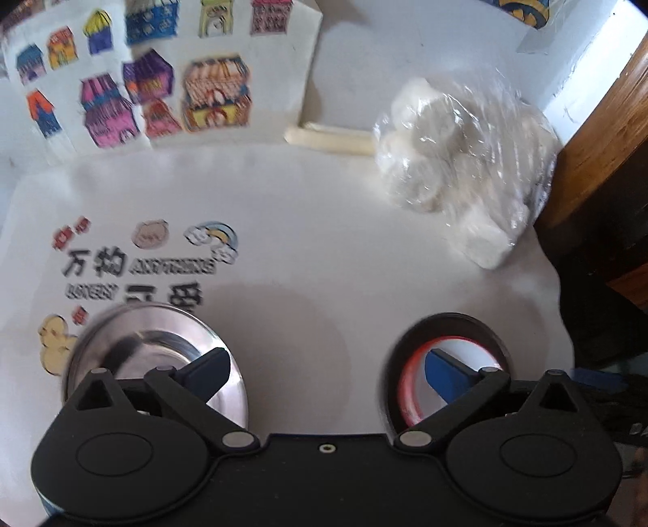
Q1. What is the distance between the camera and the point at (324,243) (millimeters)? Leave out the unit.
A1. 299

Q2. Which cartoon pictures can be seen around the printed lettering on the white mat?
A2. A rainbow with clouds, a yellow duck, a pink animal face and small red shapes

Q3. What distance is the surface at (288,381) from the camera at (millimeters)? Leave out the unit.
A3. 239

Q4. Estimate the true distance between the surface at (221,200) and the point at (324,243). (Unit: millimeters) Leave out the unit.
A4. 120

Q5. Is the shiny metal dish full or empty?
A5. Empty

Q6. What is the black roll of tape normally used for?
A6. It is used for sticking, wrapping or sealing things.

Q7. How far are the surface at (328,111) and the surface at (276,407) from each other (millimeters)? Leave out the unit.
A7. 322

